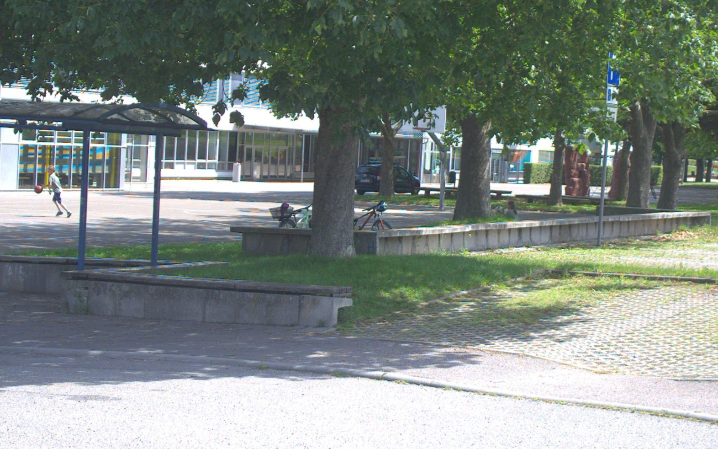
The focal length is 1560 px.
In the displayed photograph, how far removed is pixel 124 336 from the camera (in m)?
15.9

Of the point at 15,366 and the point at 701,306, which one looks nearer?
the point at 15,366

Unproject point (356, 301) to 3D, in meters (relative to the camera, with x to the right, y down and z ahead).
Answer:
(-0.02, 0.79, 16.21)

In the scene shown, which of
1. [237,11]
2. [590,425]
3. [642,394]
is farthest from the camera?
[237,11]

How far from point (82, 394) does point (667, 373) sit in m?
5.04

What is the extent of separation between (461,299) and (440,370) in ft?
15.5

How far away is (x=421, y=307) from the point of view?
17.3 metres

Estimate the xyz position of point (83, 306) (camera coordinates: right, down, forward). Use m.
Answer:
(-3.13, 0.92, 17.75)

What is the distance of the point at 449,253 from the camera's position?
22.7 meters

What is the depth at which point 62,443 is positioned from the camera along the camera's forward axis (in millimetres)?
9937

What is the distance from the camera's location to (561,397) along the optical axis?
12109 millimetres

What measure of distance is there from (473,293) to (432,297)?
0.84m

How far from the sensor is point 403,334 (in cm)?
1578

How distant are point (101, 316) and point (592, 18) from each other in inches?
261

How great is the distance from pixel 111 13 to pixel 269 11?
5.49 ft

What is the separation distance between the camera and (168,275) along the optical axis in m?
18.4

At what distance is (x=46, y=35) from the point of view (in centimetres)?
1864

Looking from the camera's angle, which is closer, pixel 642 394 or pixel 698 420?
pixel 698 420

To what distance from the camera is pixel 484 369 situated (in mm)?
13297

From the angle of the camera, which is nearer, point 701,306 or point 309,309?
point 309,309

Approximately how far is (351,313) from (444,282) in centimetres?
254

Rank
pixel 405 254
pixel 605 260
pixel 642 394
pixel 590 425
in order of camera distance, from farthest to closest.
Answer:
pixel 605 260 > pixel 405 254 > pixel 642 394 > pixel 590 425

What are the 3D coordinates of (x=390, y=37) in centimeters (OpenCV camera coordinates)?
(33, -195, 1645)
